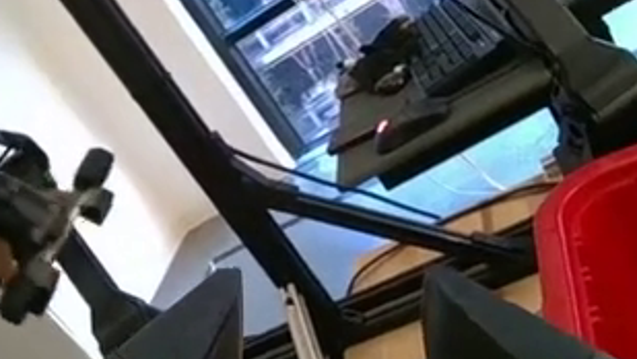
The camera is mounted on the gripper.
**Estimate how far from the lens point <207, 42> is. In inches, please. Leave out the unit.**
145.1

**How much farther into the scene does point <332, 298> lie than point <200, 176> in inches? Leave out the unit.**
4.7

**Of point <570, 279> and point <501, 265>, which is a longer way from the camera?**
point <501, 265>

**How far does the camera sit from point <227, 89> in inches? Leave out the unit.**
148.5

**What's the camera's distance to point <594, 108> in inches? Leave out the unit.**
23.4

